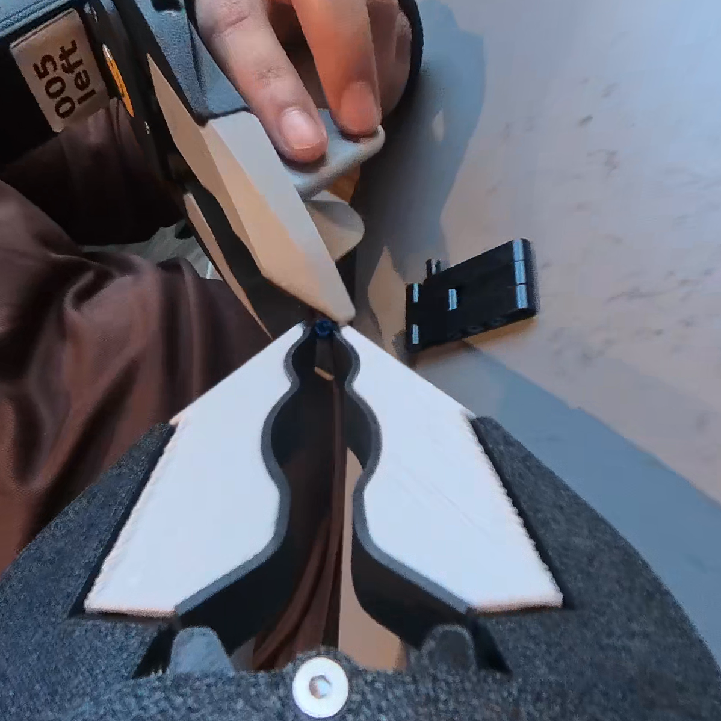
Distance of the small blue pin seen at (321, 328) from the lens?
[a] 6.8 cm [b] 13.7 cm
[b]
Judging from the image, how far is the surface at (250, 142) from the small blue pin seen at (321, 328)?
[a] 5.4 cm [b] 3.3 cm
[a]
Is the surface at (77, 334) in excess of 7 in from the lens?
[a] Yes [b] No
[a]
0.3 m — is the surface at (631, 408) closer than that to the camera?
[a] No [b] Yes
[b]
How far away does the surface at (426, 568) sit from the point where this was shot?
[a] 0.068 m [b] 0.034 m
[a]
